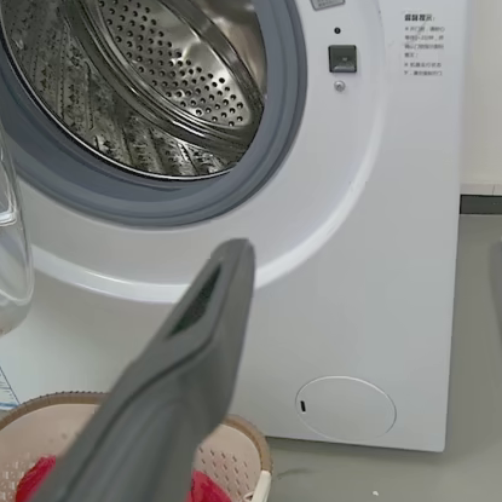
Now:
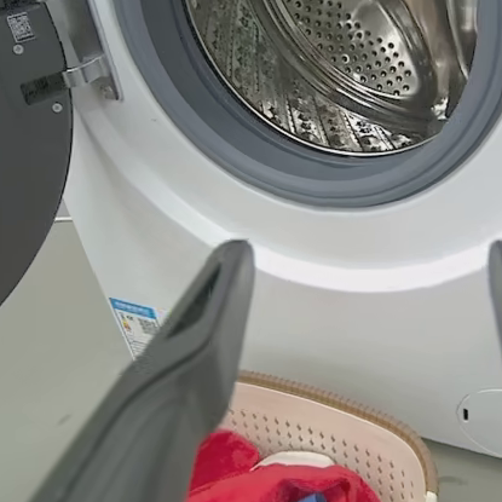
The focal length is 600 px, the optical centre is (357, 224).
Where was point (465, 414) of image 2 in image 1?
[302, 406]
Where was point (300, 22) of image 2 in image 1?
[133, 60]
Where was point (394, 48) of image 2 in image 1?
[225, 83]
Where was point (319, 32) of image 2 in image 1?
[152, 69]
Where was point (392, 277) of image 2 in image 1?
hidden
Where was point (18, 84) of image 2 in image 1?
out of view
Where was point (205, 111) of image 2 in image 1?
[30, 144]
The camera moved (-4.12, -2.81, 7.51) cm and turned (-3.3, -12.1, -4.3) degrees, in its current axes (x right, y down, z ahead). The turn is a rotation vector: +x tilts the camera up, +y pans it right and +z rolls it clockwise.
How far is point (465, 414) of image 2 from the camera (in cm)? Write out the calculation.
Same point in image 1: (302, 406)
Lens distortion: small
Corrected for the turn = (302, 406) rotated by (3.3, 12.1, 4.3) degrees = (417, 369)
Shift in x = 417 - 465 = -48 px
Pixels from centre = 417 - 357 = 60 px
Depth = (focal length × move right - pixels from centre × move ahead) / shift = (600 × (-4.12) - 60 × 7.51) / (-48) = (-2472 - 450.6) / (-48) = -2922.6 / (-48) = 60.9 cm
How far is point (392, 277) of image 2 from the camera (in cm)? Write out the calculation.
Same point in image 1: hidden, so can't triangulate
Estimated depth ≈ 54.4 cm
